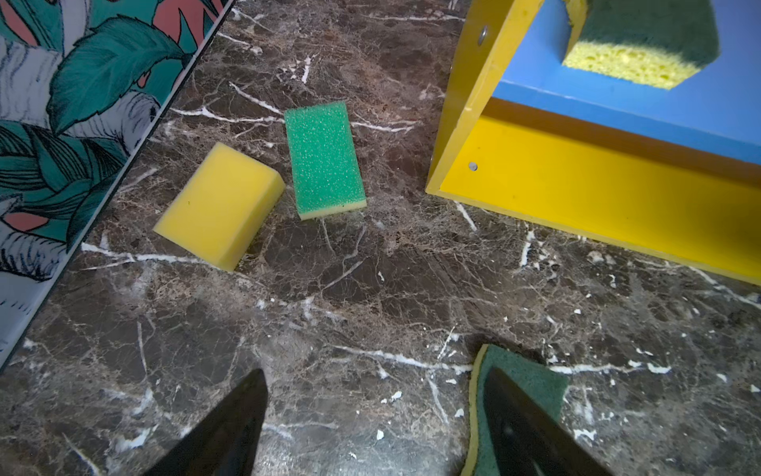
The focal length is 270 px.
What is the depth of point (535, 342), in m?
0.25
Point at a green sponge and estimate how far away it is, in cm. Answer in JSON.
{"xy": [329, 187], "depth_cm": 26.8}
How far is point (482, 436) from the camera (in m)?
0.20
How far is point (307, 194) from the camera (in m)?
0.26
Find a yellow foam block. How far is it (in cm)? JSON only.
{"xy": [215, 215], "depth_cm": 24.3}
